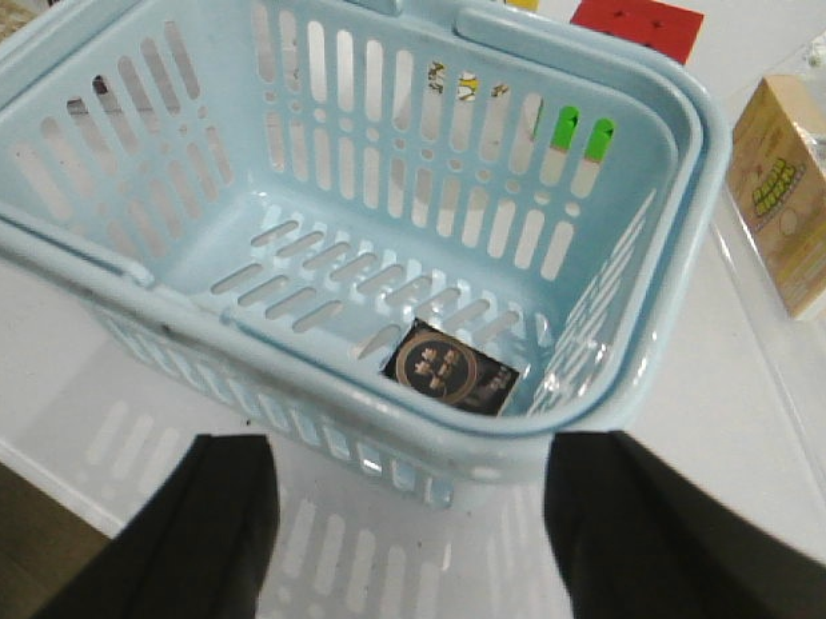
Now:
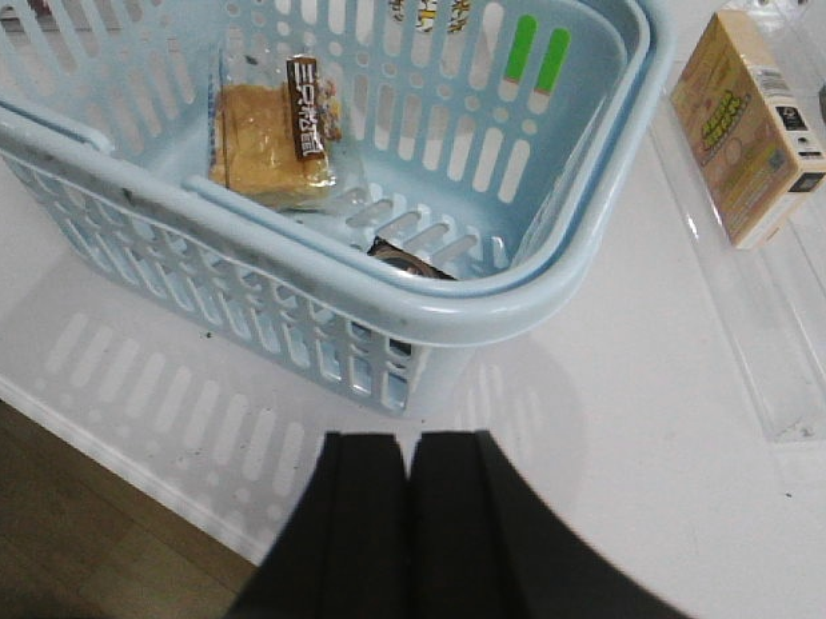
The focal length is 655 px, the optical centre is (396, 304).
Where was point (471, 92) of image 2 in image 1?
[512, 177]
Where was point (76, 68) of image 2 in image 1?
[119, 165]
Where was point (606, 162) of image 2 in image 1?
[660, 277]
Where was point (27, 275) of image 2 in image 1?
[70, 363]
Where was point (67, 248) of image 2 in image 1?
[109, 334]
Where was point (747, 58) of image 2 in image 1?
[801, 126]
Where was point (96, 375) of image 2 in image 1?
[136, 468]
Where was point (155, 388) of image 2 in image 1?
hidden
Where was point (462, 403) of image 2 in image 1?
[508, 495]
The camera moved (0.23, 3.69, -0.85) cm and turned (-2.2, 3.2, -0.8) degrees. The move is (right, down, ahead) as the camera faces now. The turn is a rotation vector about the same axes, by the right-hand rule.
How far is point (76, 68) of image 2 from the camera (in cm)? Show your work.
Same point in image 1: (119, 165)
Lens distortion: small
Corrected for the turn = (119, 165) rotated by (2.2, -3.2, 0.8) degrees = (74, 130)
Disparity in y = 130 - 68 = 62 px
Pixels from centre = 130 - 304 = -174 px
Depth = (focal length * move down - pixels from centre * move ahead) / disparity = (655 * 3.69 - (-174) * (-0.85)) / 62 = (2416.95 - 147.9) / 62 = 2269.05 / 62 = 36.6 cm
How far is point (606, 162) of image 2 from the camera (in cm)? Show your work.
Same point in image 1: (660, 277)
Lens distortion: small
Corrected for the turn = (660, 277) rotated by (2.2, -3.2, 0.8) degrees = (619, 256)
Disparity in y = 256 - 162 = 94 px
Pixels from centre = 256 - 304 = -48 px
Depth = (focal length * move down - pixels from centre * move ahead) / disparity = (655 * 3.69 - (-48) * (-0.85)) / 94 = (2416.95 - 40.8) / 94 = 2376.15 / 94 = 25.3 cm
